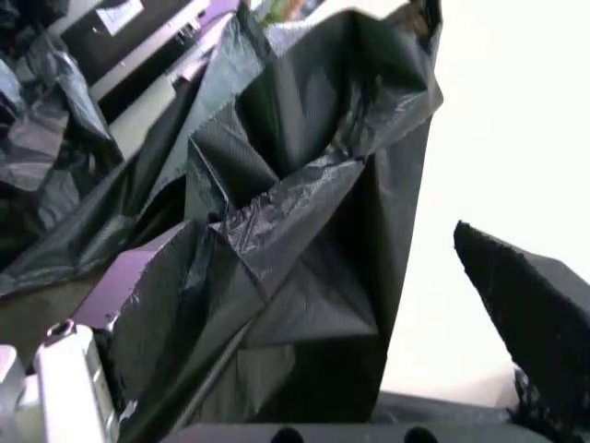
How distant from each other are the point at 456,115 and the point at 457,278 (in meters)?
0.20

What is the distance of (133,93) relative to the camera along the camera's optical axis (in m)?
0.86

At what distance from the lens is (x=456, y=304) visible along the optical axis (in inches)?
14.29

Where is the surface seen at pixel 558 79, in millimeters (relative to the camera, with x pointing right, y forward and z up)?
(405, 447, 163)

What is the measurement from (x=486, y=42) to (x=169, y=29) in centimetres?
79.3

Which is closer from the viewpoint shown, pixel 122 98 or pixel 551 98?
pixel 551 98

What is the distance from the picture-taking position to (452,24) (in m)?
0.53

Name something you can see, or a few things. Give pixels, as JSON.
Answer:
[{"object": "bag", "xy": [295, 231]}]

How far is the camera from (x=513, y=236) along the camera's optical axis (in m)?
0.38

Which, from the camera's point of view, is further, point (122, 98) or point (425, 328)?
point (122, 98)

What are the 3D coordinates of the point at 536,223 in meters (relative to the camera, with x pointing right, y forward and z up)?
(0.315, 0.379, 0.000)

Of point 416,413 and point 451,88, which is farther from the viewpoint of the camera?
point 451,88

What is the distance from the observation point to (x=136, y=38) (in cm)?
83.6

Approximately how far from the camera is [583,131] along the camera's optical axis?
41.0cm

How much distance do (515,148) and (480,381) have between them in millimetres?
257

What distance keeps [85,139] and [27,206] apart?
147 millimetres

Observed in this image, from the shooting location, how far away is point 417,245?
15.70 inches

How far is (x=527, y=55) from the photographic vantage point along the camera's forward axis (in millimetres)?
475
